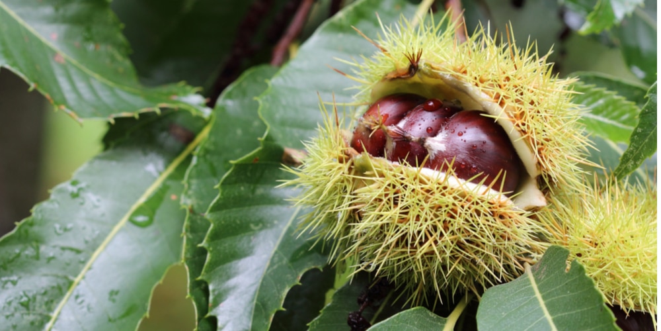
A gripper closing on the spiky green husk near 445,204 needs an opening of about 78 millimetres.
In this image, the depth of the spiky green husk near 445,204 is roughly 191 millimetres.
